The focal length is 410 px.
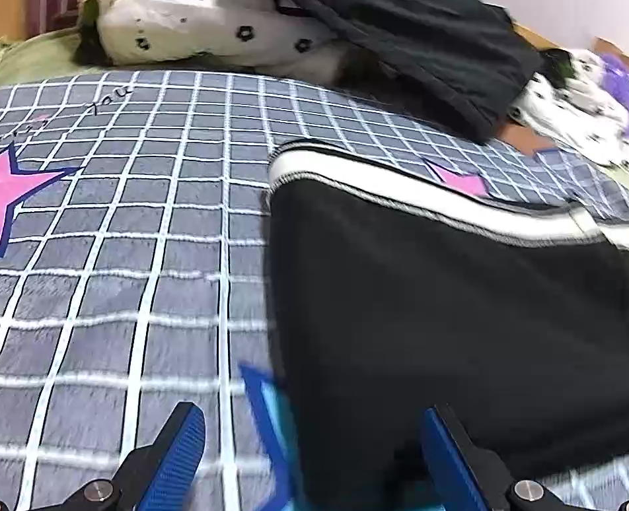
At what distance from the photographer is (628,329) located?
25.2 centimetres

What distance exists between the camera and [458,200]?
0.995 ft

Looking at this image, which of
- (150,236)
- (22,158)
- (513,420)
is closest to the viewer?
(513,420)

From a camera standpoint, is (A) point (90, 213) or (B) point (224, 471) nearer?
(B) point (224, 471)

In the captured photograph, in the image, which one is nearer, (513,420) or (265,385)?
(513,420)

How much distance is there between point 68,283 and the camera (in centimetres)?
20.1

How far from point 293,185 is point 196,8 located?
0.445 meters

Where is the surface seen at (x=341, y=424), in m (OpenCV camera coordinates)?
(0.009, 0.058, 0.132)

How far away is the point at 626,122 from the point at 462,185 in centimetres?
102.3

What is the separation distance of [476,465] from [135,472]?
0.078 m

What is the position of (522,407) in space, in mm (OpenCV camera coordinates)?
(92, 64, 153)

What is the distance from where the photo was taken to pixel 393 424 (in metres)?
0.134

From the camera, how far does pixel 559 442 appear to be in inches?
5.97

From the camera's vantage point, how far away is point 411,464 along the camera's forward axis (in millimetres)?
124

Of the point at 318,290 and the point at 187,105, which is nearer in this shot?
the point at 318,290

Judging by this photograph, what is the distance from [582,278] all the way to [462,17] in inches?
18.63

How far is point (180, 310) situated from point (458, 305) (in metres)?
0.146

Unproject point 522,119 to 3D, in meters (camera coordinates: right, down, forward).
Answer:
(0.448, -0.308, 0.769)

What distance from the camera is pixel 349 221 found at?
0.232 meters

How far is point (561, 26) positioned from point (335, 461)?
2.086 metres

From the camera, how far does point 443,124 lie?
0.573 metres

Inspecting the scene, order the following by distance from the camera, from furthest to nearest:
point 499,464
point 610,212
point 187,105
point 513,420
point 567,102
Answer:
point 567,102 → point 610,212 → point 187,105 → point 513,420 → point 499,464

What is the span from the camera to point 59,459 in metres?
0.121
